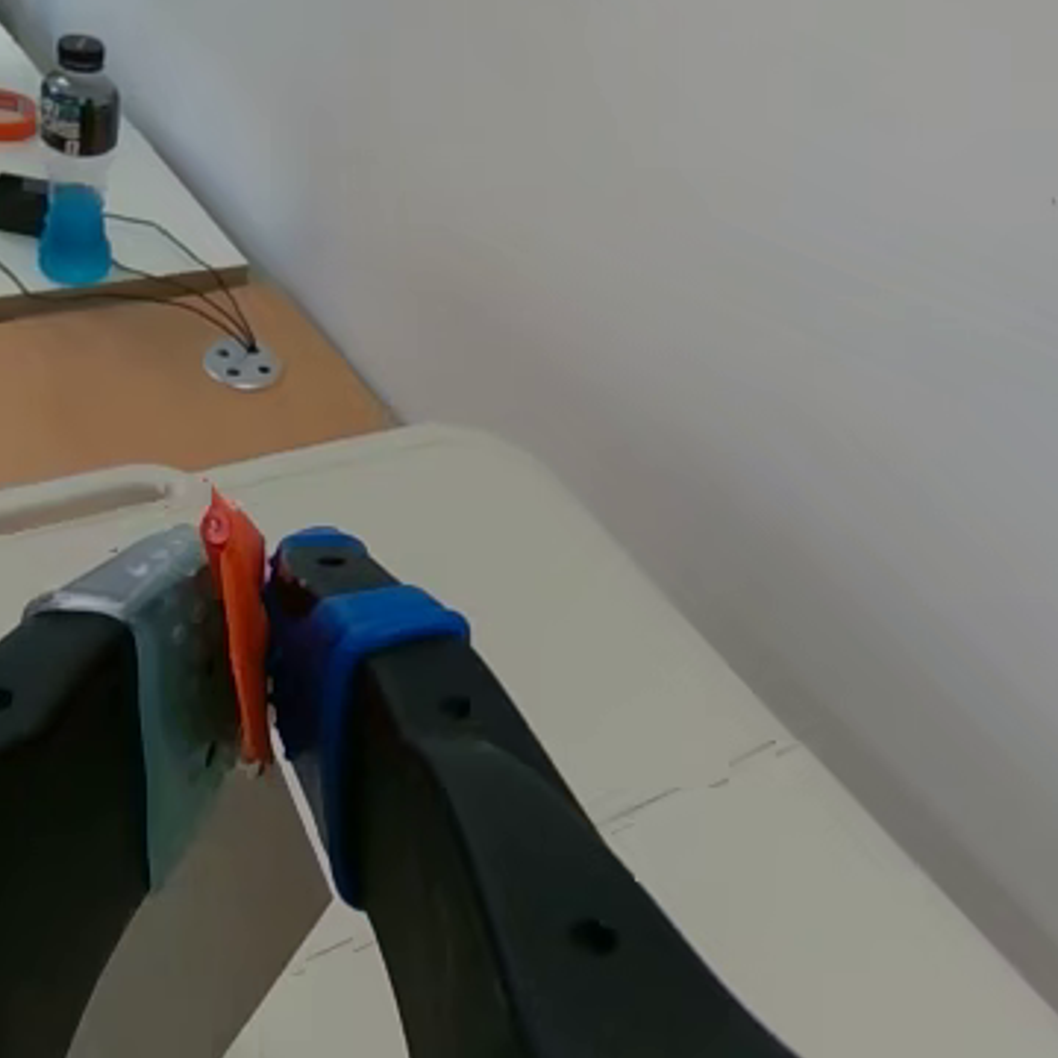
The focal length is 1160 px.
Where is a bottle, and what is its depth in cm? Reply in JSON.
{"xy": [74, 95], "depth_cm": 96.0}
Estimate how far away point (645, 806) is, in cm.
53.1
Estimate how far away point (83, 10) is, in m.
1.386
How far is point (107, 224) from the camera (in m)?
1.166
